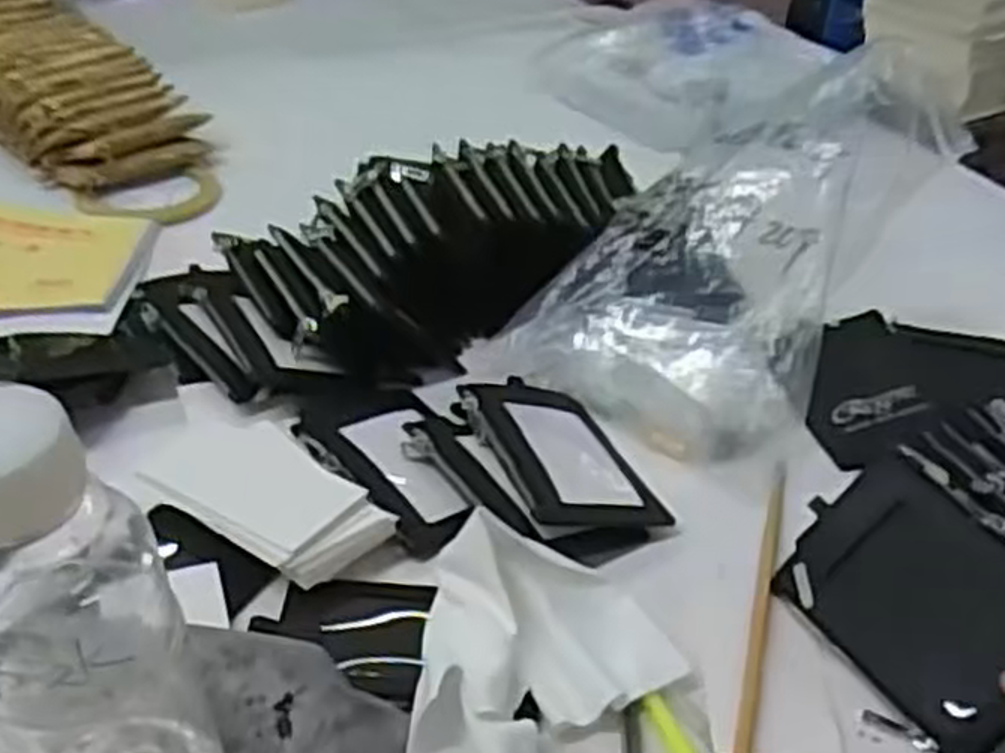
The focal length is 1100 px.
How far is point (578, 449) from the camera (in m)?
0.527
